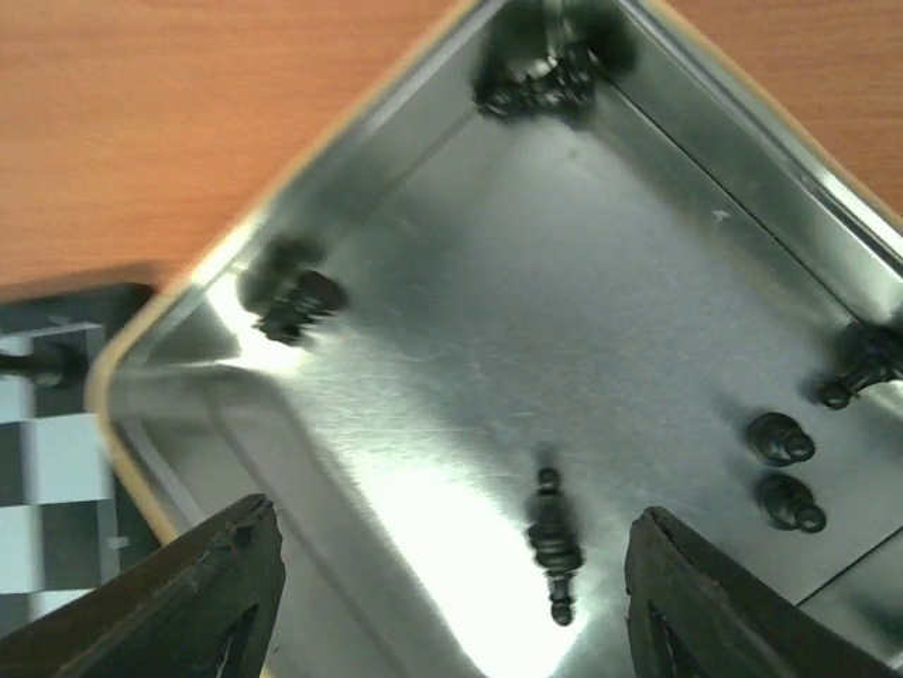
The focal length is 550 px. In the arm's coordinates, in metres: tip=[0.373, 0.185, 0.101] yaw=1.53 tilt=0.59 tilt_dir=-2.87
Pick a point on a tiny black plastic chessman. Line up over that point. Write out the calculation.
Tiny black plastic chessman: pixel (553, 545)
Spot straight below the gripper: (515, 454)
Error right in the image: about 0.012 m
Error up in the image: about -0.027 m
Image right, in the arm's axes = (cos(yaw), sin(yaw)) = (cos(1.53), sin(1.53)) = (0.041, 0.999)
Image up, in the arm's axes = (-sin(yaw), cos(yaw)) = (-0.999, 0.041)
Move = error right * image right + error up * image up = 0.012 * (0.041, 0.999) + (-0.027) * (-0.999, 0.041) = (0.027, 0.011) m
Target = tip + move = (0.373, 0.185) + (0.027, 0.011) = (0.400, 0.196) m
Length of the move = sqrt(0.027^2 + 0.011^2) = 0.029 m
Lined up before moving (within 0.02 m)? 0.029 >= 0.02, so no
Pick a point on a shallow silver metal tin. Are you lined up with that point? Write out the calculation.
Shallow silver metal tin: pixel (466, 325)
Spot straight below the gripper: (515, 454)
Error right in the image: about -0.016 m
Error up in the image: about 0.043 m
Image right, in the arm's axes = (cos(yaw), sin(yaw)) = (cos(1.53), sin(1.53)) = (0.041, 0.999)
Image up, in the arm's axes = (-sin(yaw), cos(yaw)) = (-0.999, 0.041)
Move = error right * image right + error up * image up = -0.016 * (0.041, 0.999) + 0.043 * (-0.999, 0.041) = (-0.044, -0.014) m
Target = tip + move = (0.373, 0.185) + (-0.044, -0.014) = (0.329, 0.171) m
Length of the move = sqrt((-0.044)^2 + (-0.014)^2) = 0.046 m
Lined up (within 0.02 m)? 0.046 >= 0.02, so no
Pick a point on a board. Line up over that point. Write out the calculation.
Board: pixel (35, 466)
Spot straight below the gripper: (515, 454)
Error right in the image: about -0.178 m
Error up in the image: about -0.006 m
Image right, in the arm's axes = (cos(yaw), sin(yaw)) = (cos(1.53), sin(1.53)) = (0.041, 0.999)
Image up, in the arm's axes = (-sin(yaw), cos(yaw)) = (-0.999, 0.041)
Move = error right * image right + error up * image up = -0.178 * (0.041, 0.999) + (-0.006) * (-0.999, 0.041) = (-0.001, -0.178) m
Target = tip + move = (0.373, 0.185) + (-0.001, -0.178) = (0.372, 0.007) m
Length of the move = sqrt((-0.001)^2 + (-0.178)^2) = 0.178 m
Lined up before moving (within 0.02 m)? 0.178 >= 0.02, so no
